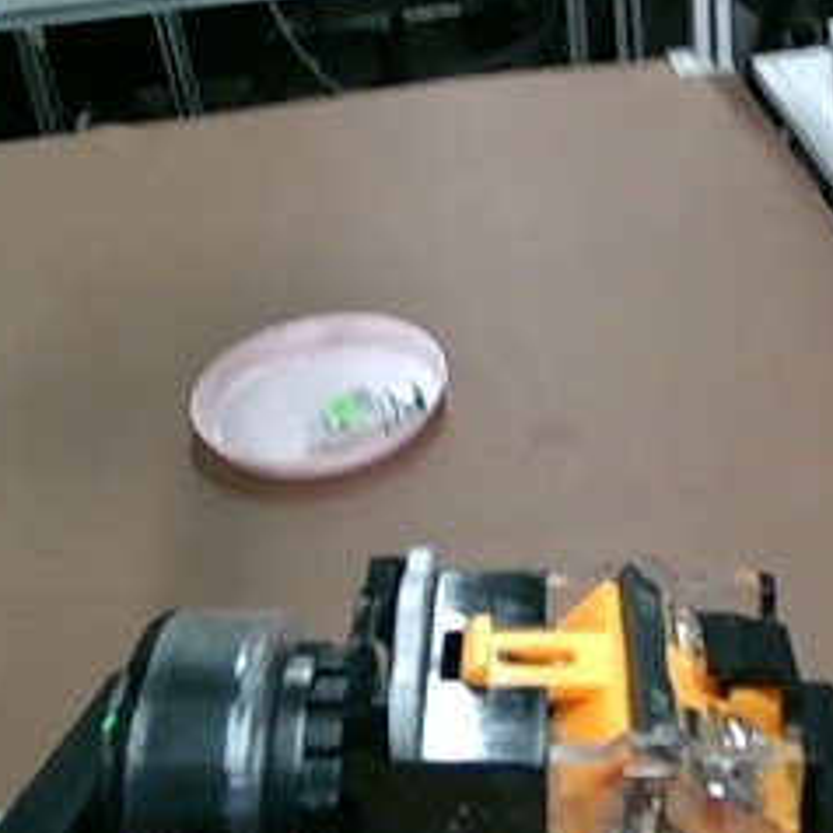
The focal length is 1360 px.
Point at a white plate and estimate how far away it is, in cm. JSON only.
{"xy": [323, 397], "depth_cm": 99.7}
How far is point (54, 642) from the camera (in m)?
0.80
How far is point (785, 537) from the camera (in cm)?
82.9
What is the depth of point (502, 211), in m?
1.25
